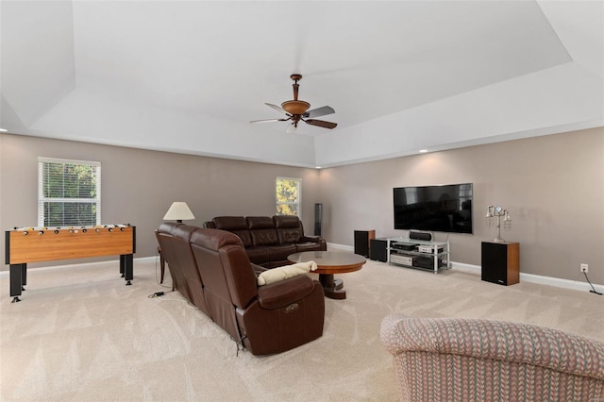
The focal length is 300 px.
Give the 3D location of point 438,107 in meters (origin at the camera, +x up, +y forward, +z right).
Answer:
(1.67, 5.28, 2.42)

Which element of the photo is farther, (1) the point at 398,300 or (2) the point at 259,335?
(1) the point at 398,300

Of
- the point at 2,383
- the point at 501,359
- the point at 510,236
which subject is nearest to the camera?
the point at 501,359

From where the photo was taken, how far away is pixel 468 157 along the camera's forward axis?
5723mm

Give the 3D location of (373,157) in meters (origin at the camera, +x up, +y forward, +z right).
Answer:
(1.04, 7.00, 1.68)

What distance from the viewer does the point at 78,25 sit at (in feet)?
10.1

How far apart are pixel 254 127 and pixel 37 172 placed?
4.14m

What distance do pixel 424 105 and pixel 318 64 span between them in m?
2.56

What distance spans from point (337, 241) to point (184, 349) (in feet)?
20.7

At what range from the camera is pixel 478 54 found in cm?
361

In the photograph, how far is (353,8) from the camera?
2775 millimetres

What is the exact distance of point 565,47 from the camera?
3359 mm

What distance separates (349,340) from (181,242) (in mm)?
1926

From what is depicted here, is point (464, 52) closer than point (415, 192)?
Yes

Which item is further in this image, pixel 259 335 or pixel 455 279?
pixel 455 279

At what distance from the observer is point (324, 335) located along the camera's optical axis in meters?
2.84

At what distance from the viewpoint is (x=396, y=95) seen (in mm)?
5016

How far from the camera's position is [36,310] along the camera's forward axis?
3.46 meters

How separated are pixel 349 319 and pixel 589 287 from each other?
3.87 metres

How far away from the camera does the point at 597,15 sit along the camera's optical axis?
7.41 ft

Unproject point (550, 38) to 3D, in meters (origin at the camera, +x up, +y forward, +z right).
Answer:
(1.76, 3.22, 2.70)

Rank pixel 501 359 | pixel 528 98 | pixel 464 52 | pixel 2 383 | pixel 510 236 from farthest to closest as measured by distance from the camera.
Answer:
pixel 510 236, pixel 528 98, pixel 464 52, pixel 2 383, pixel 501 359

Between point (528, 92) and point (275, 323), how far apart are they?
4660mm
